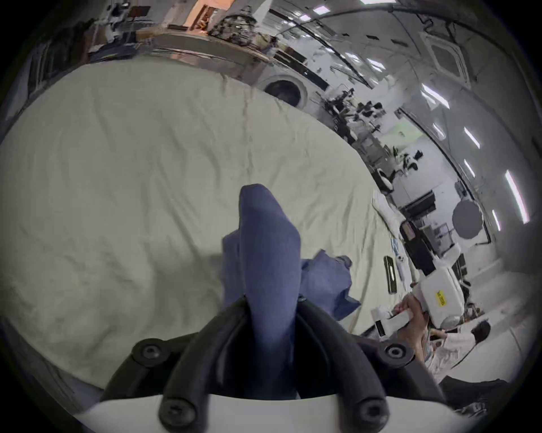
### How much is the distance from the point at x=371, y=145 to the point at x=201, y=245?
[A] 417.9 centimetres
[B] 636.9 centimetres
B

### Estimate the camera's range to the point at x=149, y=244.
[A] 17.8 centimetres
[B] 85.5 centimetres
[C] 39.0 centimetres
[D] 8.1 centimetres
A

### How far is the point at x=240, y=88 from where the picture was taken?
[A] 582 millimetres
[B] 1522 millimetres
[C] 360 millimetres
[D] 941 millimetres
A

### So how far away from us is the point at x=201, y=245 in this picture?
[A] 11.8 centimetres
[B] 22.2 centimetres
B

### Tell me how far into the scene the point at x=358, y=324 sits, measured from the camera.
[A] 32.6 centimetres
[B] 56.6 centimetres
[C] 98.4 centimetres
A

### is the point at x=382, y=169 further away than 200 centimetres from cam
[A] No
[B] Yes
B

